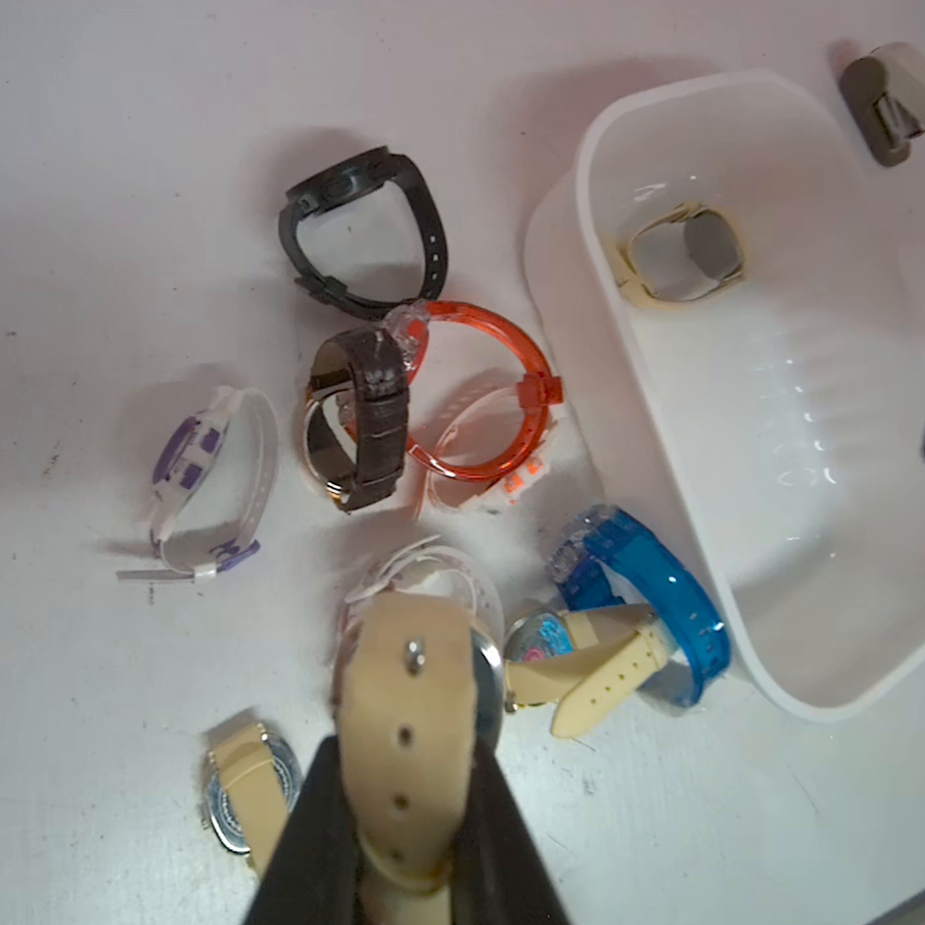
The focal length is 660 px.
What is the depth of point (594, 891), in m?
0.275
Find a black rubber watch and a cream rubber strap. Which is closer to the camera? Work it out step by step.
Black rubber watch: pixel (358, 367), depth ≈ 20.8 cm
Cream rubber strap: pixel (404, 715), depth ≈ 7.1 cm
Comparison: 7.1 < 20.8
Closer to the camera: cream rubber strap
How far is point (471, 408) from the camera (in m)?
0.277
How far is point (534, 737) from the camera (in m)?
0.277
